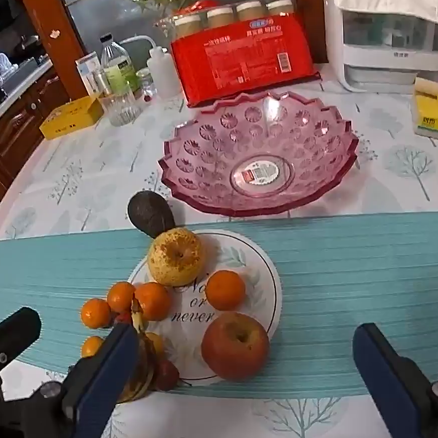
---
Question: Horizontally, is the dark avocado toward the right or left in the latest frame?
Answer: left

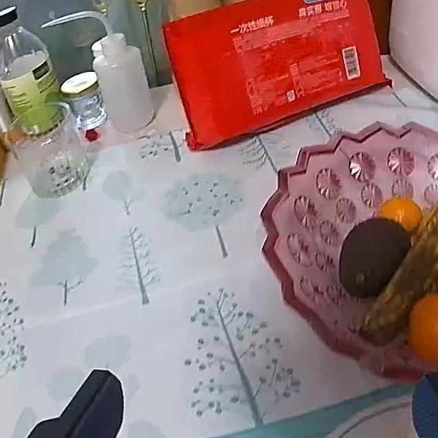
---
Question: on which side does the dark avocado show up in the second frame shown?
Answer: right

